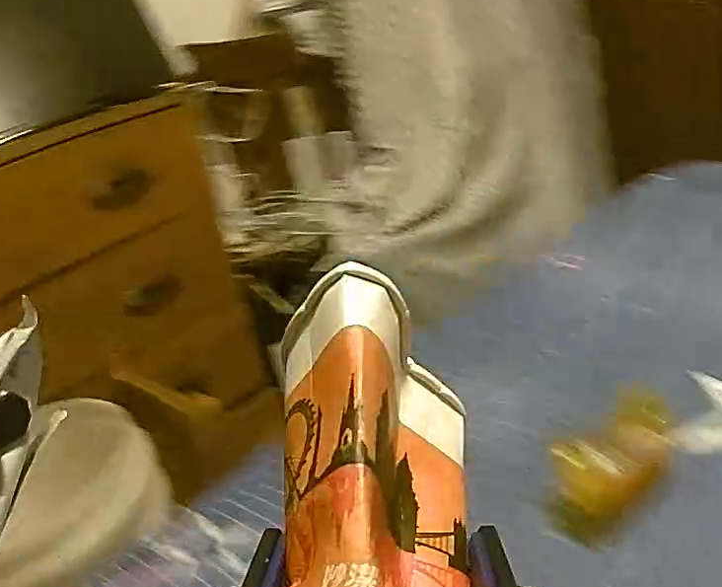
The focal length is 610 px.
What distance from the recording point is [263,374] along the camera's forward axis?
3.843 feet

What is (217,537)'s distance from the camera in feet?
1.19

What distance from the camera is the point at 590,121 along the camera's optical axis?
85.66 inches

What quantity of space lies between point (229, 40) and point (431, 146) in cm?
59.1

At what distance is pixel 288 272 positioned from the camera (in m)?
1.25

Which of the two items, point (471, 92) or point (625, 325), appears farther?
point (471, 92)

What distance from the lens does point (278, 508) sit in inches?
15.28

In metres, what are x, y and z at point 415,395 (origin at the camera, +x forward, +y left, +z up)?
(0.136, -0.012, -0.023)

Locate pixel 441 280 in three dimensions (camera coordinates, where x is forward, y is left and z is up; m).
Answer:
(1.345, -0.177, 0.030)

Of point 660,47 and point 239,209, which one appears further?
point 660,47

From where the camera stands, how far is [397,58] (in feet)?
4.64

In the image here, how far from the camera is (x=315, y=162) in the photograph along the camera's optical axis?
153.3cm

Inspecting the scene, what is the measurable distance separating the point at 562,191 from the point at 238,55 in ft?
3.19

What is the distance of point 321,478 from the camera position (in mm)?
108

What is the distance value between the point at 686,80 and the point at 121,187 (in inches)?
90.58

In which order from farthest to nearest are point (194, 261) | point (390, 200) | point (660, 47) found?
1. point (660, 47)
2. point (390, 200)
3. point (194, 261)

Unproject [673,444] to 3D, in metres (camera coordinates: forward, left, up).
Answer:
(0.378, -0.220, -0.100)

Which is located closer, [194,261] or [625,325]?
[625,325]

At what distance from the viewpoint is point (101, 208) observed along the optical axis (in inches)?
35.65

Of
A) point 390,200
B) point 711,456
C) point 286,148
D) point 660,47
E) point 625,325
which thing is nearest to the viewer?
point 711,456

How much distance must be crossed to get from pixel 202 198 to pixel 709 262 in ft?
2.65

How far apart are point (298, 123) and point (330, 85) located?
14.1 centimetres

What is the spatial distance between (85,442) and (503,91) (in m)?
1.40
